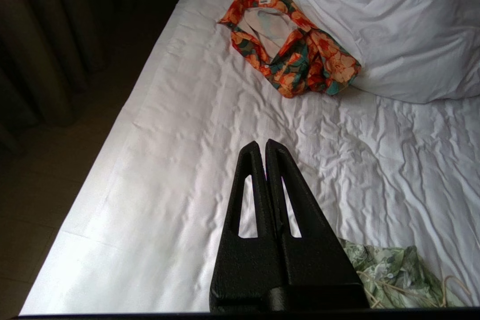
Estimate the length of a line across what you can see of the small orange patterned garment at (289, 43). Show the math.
True span ≈ 20.0 cm
Opposite edges: (262, 74), (310, 22)
Span in the image = √((310 − 262)² + (74 − 22)²) = 71 px
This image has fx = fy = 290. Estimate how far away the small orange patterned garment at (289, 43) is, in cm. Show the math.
Depth = focal length × true span ÷ span in the image = 290 × 20.0 ÷ 71 = 81.7 cm
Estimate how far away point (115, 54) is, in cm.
160.9
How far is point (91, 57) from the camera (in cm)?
137.9
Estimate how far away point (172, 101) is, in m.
0.770
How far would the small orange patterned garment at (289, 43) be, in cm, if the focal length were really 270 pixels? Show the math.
Depth = focal length × true span ÷ span in the image = 270 × 20.0 ÷ 71 = 76.1 cm
